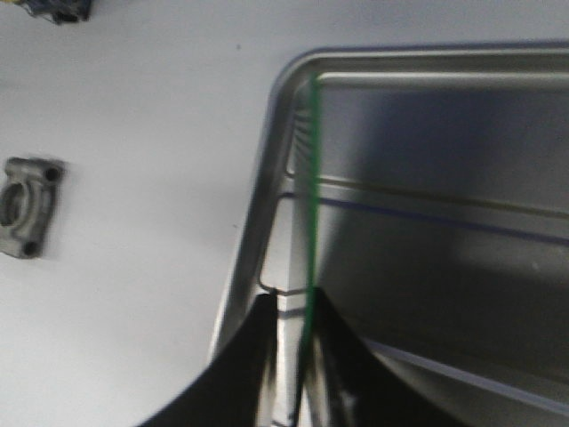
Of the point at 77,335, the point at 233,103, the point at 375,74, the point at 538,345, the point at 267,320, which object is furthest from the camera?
the point at 77,335

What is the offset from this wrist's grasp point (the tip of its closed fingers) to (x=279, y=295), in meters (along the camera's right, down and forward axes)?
(-0.004, 0.003, 0.048)

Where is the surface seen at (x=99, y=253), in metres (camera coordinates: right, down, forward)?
(-0.090, 0.025, 0.218)

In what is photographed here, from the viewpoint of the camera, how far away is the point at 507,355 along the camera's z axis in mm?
127

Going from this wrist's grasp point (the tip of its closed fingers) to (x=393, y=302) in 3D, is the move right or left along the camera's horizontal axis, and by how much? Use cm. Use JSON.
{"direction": "right", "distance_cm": 3.3}

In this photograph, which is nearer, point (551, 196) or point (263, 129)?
point (551, 196)

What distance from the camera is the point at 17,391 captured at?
230 millimetres

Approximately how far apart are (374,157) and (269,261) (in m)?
0.056

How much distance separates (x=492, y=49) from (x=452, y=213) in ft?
0.172

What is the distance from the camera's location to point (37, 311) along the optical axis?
23.2 centimetres

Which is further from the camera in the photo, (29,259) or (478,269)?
(29,259)

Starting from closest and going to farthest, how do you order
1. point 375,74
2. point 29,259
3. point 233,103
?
point 375,74 → point 233,103 → point 29,259

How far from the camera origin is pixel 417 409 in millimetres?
64

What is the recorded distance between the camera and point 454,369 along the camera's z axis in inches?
5.22

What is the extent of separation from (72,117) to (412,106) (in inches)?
7.37

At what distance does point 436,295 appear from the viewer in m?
0.138

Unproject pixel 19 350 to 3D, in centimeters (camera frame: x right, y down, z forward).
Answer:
(-13.9, 7.8, 23.4)

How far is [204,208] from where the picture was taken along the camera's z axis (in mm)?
192

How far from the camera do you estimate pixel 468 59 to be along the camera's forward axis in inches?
5.58

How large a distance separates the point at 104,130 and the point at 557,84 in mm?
201

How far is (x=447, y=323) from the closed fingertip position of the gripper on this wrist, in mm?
52

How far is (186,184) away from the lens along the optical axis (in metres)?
0.199

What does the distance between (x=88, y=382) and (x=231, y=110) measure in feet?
0.469

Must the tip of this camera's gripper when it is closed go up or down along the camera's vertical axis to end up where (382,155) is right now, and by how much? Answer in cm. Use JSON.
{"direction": "up", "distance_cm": 4.9}

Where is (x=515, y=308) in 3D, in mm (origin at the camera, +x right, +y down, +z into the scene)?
(67, 30, 128)

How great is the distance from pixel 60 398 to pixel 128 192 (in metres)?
0.105

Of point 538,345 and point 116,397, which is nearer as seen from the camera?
point 538,345
